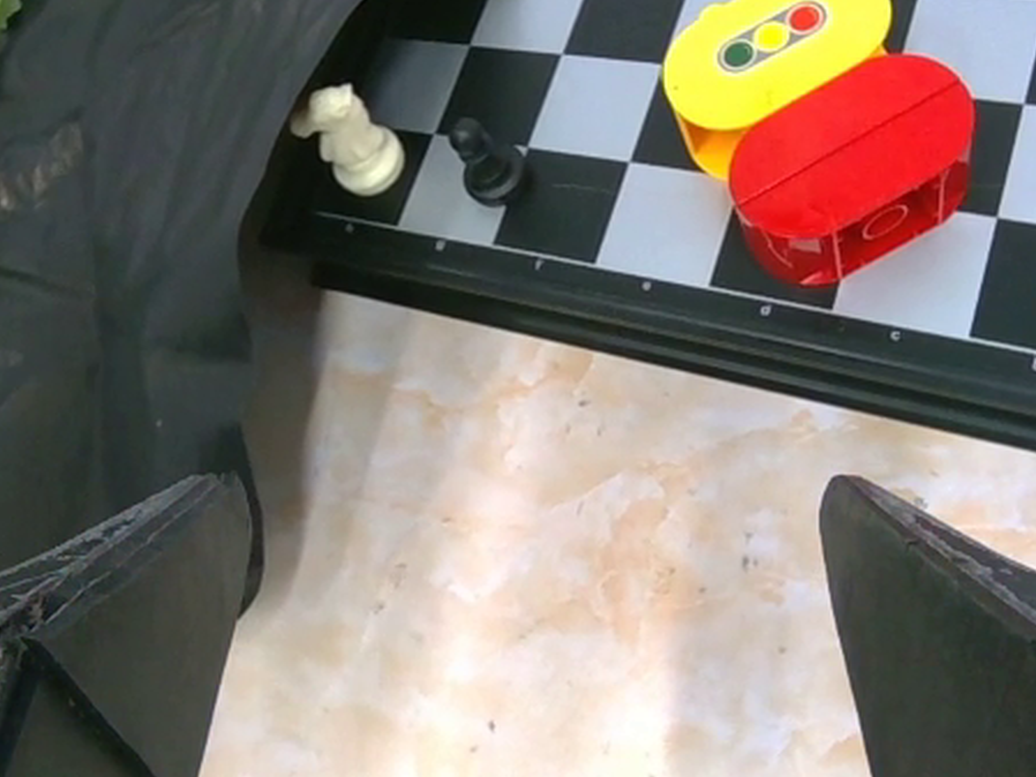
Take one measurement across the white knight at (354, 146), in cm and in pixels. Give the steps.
Actual size ≈ 3.9 cm
Edges: (310, 98), (389, 185)
Size in pixels = √((389 − 310)² + (185 − 98)²) = 118 px
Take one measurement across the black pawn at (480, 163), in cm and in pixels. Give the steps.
Actual size ≈ 2.6 cm
Edges: (451, 143), (519, 190)
Size in pixels = √((519 − 451)² + (190 − 143)²) = 83 px
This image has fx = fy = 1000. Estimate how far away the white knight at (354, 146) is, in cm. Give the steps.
Depth = focal length × actual size / size in pixels = 1000 × 3.9 / 118 = 33.1 cm
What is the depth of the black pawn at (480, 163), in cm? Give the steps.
Depth = focal length × actual size / size in pixels = 1000 × 2.6 / 83 = 31.3 cm
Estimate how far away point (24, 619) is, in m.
0.09
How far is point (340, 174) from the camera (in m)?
0.33
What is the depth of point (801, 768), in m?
0.28
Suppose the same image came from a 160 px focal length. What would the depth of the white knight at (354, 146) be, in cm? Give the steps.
Depth = focal length × actual size / size in pixels = 160 × 3.9 / 118 = 5.3 cm
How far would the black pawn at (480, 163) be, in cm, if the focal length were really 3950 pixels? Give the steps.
Depth = focal length × actual size / size in pixels = 3950 × 2.6 / 83 = 123.7 cm
